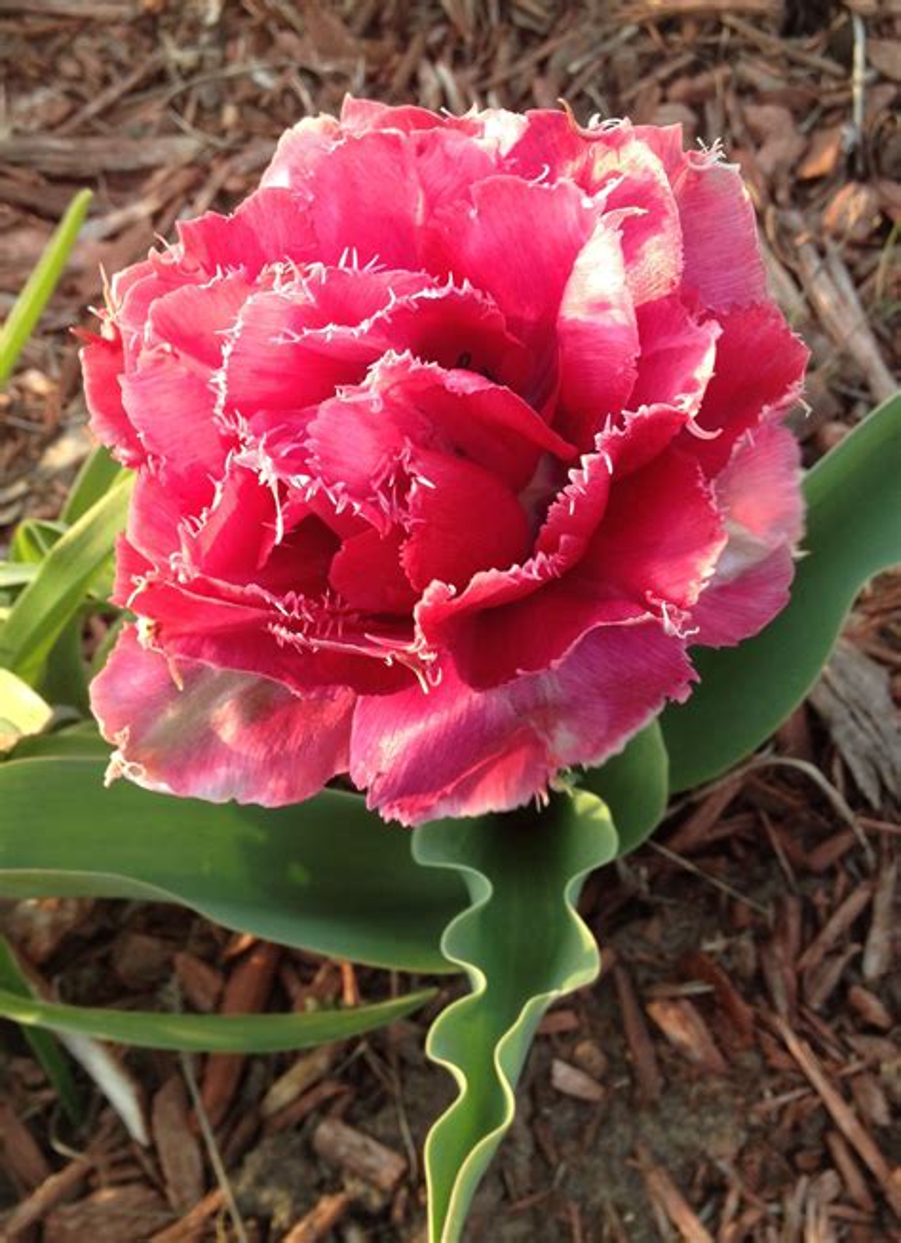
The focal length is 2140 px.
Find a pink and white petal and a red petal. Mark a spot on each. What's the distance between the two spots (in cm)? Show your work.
Pink and white petal: pixel (510, 726), depth ≈ 27.2 cm
Red petal: pixel (217, 728), depth ≈ 28.6 cm
Gap in the image plane ≈ 3.9 cm
Depth gap = 28.6 − 27.2 = 1.4 cm
Straight-line distance = √(gap in the image plane² + depth gap²) = √(3.9² + 1.4²) = 4.1 cm
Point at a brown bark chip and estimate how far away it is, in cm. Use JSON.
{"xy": [177, 1145], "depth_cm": 38.5}
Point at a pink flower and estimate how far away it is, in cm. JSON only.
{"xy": [443, 460], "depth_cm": 26.0}
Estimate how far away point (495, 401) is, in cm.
25.8
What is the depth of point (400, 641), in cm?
26.2
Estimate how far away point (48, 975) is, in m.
0.404
